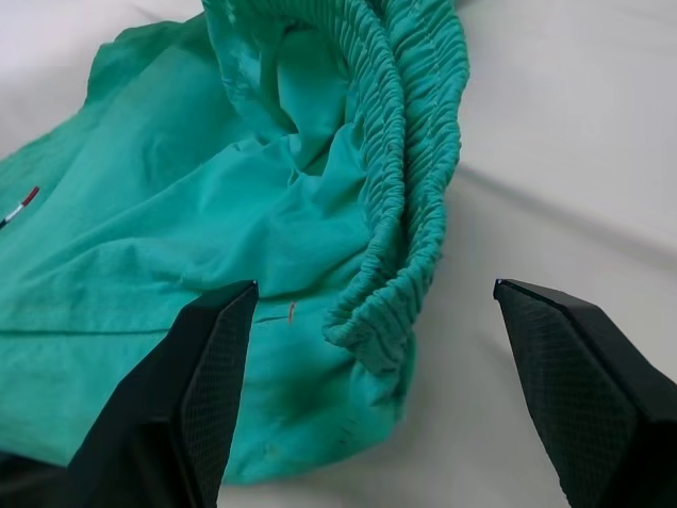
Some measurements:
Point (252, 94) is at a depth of 16.9 centimeters.
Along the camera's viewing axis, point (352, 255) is 12.5 centimeters out.
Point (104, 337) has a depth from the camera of 14.6 centimeters.
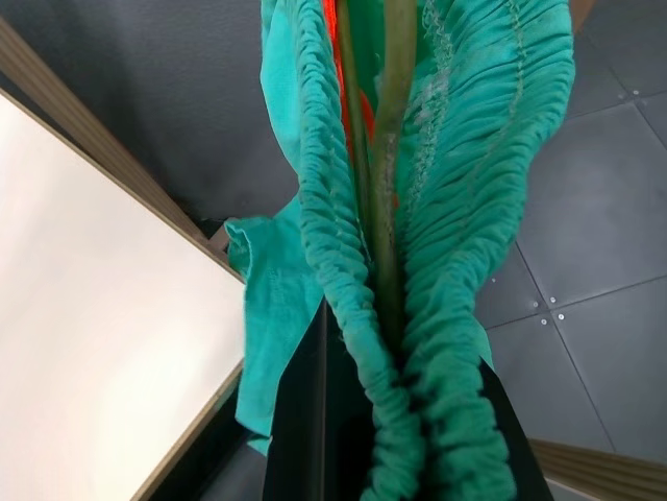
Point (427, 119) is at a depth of 9.2 centimeters.
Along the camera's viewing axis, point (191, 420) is 24.0 centimeters out.
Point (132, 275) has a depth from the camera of 27.4 centimeters.
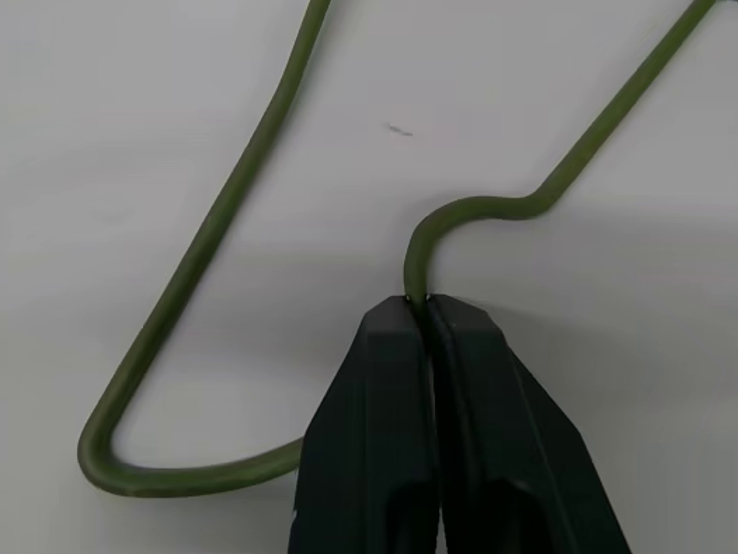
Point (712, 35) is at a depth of 11.5 centimeters.
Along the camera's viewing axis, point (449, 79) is 11.0 centimeters out.
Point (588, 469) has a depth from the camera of 6.4 centimeters.
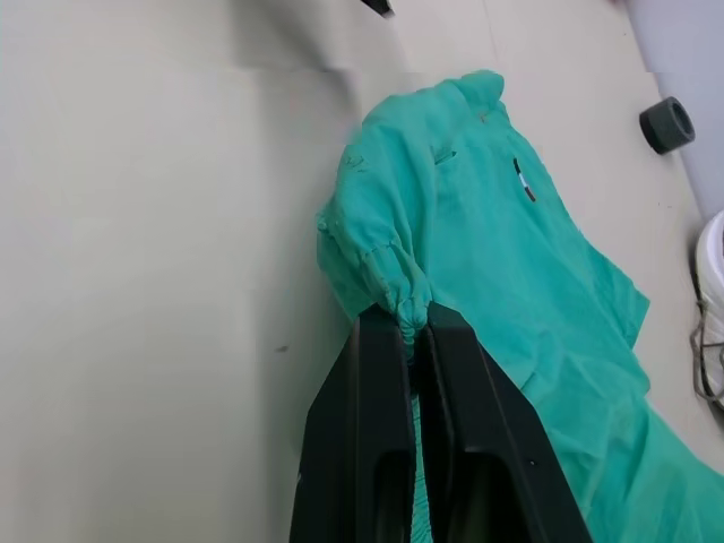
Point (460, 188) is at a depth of 22.1 centimeters.
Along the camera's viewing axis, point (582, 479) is 20.6 centimeters out.
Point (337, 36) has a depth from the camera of 27.9 centimeters.
